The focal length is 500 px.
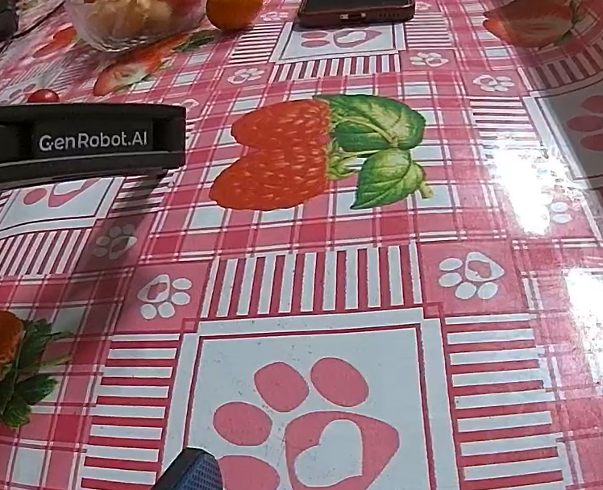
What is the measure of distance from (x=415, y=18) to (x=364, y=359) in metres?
0.242

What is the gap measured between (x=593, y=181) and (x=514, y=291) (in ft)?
0.207

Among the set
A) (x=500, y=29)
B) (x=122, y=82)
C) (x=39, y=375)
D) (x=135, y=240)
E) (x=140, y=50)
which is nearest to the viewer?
(x=39, y=375)

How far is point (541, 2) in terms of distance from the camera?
0.849 feet

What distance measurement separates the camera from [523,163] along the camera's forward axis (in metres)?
0.171

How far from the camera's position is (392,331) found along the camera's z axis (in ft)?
0.432

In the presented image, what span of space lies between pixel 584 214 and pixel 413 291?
6.7 cm

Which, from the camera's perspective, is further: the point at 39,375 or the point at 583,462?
the point at 39,375

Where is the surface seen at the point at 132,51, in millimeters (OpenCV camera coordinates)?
(-127, -138, 325)

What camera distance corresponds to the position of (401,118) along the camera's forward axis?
204 mm

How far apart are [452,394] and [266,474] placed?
50 millimetres

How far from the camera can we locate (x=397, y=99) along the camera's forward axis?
0.707 ft

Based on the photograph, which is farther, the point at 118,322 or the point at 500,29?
the point at 500,29

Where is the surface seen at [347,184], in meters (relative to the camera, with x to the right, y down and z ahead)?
(0.016, -0.022, 0.178)

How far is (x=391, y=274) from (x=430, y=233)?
2.1 cm

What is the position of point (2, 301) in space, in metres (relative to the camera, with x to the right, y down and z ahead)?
(-0.121, 0.017, 0.172)

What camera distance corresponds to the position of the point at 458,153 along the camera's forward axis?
0.181 meters

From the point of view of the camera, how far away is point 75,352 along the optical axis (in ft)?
0.485

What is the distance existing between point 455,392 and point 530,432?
2.1 centimetres

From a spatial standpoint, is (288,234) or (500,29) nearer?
(288,234)

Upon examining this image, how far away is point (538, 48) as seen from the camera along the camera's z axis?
23.0cm

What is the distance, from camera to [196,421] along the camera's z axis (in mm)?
124

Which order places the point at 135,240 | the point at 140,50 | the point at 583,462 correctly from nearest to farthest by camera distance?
the point at 583,462 → the point at 135,240 → the point at 140,50
